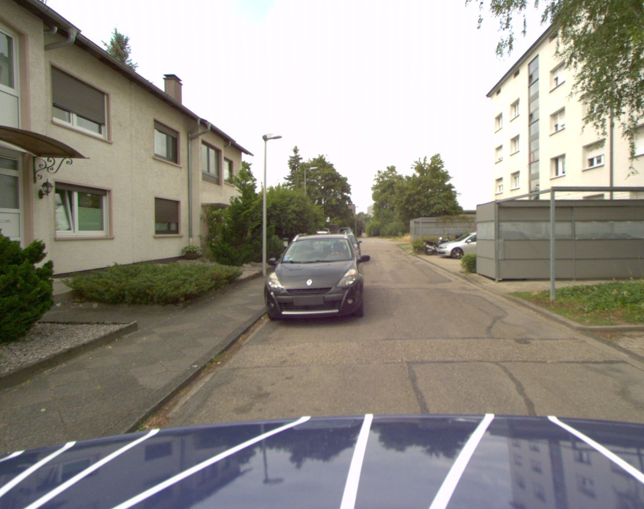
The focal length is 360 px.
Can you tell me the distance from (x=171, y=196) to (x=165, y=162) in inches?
50.1

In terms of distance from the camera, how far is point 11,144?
7.57m

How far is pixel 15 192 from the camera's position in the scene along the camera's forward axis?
782 cm

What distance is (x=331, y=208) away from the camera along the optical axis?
45.8m

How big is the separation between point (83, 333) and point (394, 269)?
36.2 feet

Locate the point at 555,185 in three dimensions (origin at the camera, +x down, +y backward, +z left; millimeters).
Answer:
(-4225, -20138, -14610)

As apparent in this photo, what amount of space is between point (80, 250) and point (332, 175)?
121 ft

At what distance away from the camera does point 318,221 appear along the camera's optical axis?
97.9ft

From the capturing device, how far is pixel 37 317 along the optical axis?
4774mm

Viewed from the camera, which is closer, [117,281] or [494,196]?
[117,281]

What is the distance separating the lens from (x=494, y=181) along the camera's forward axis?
30219 mm

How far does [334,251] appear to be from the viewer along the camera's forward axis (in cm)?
784

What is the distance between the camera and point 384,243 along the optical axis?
35.1 meters

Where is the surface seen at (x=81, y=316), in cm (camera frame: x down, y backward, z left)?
(107, -703, 413)

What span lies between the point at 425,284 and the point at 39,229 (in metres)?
9.39

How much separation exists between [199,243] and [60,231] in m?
6.16

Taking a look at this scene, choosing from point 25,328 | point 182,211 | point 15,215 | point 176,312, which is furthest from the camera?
point 182,211

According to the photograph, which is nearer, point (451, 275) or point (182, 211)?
point (451, 275)

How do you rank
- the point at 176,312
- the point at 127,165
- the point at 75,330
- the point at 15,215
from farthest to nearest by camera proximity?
the point at 127,165
the point at 15,215
the point at 176,312
the point at 75,330

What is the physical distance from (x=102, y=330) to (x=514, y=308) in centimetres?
748

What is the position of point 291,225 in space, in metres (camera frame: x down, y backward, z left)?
(-2.01, -24.69, 1.80)

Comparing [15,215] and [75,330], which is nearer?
[75,330]

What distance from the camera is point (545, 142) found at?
2113 centimetres
